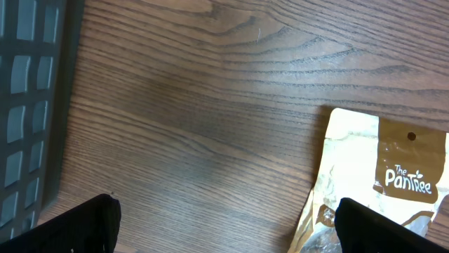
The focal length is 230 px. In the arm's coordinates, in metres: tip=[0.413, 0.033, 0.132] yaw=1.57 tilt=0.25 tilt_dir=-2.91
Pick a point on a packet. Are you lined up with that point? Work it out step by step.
Packet: at (384, 169)
Where the gripper would land: (233, 131)
Error right in the picture ≈ 0.129 m
Error up in the picture ≈ -0.021 m
Picture right, in the arm's axes = (cos(yaw), sin(yaw)) = (cos(1.57), sin(1.57)) = (0.001, 1.000)
Picture up, in the arm's axes = (-sin(yaw), cos(yaw)) = (-1.000, 0.001)
Move = error right * picture right + error up * picture up = 0.129 * (0.001, 1.000) + (-0.021) * (-1.000, 0.001) = (0.021, 0.129) m
Goal = tip + move = (0.413, 0.033) + (0.021, 0.129) = (0.434, 0.162) m
Length of the move = sqrt(0.021^2 + 0.129^2) = 0.131 m
Lined up (within 0.02 m)? 0.131 >= 0.02, so no
